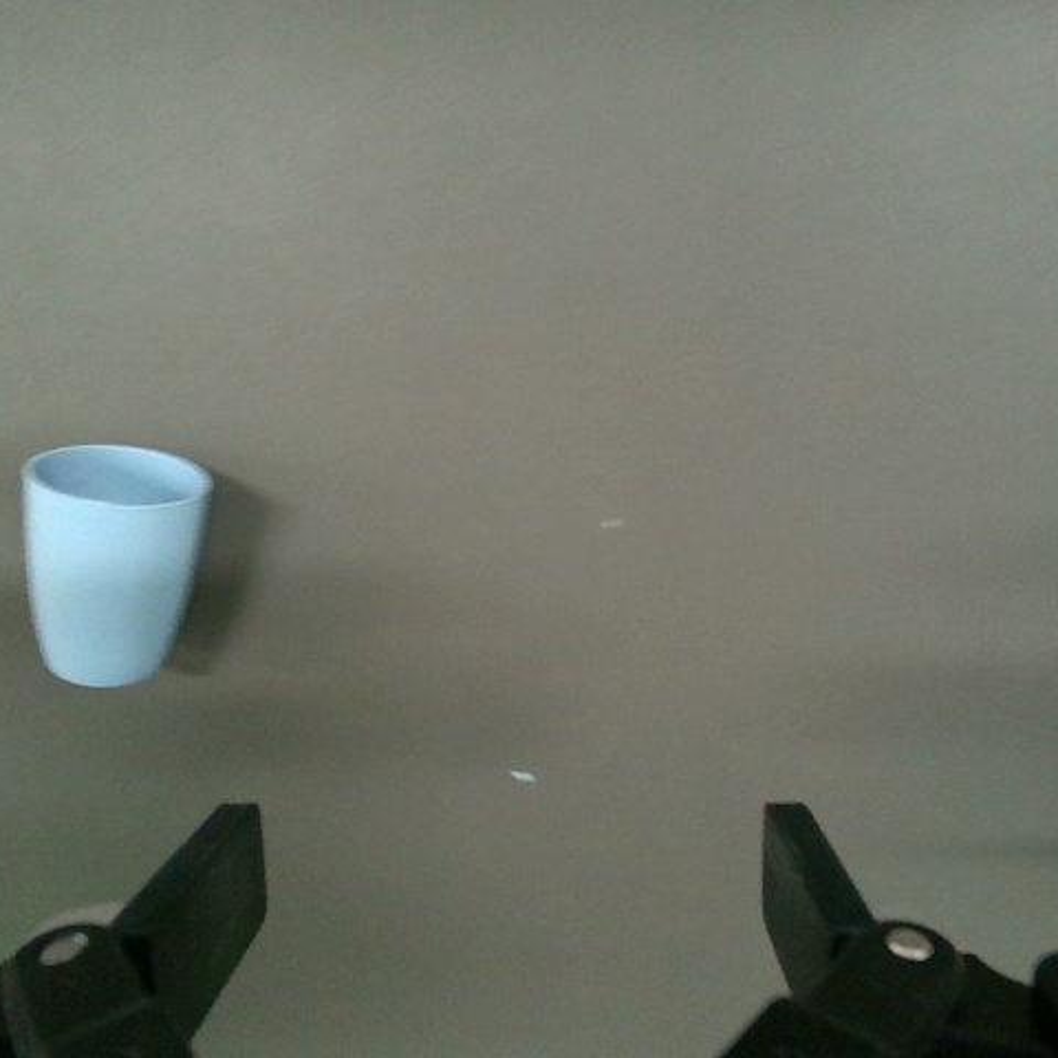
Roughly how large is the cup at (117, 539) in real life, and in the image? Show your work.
Real span: about 12.0 cm
Edge pixels: (117, 446), (117, 684)
Apparent span = 684 - 446 = 238 px
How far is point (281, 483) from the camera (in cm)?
43.9
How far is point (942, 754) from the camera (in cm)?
43.7
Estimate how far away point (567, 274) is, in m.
0.40
